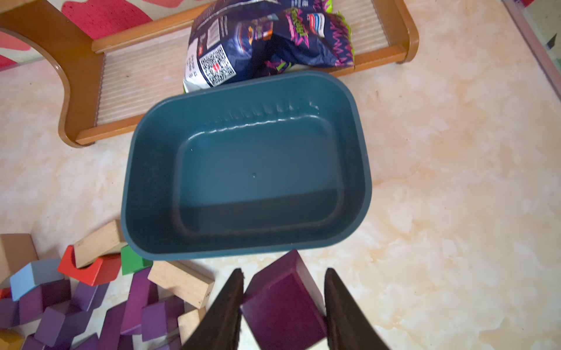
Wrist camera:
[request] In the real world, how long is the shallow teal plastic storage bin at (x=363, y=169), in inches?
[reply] 9.7
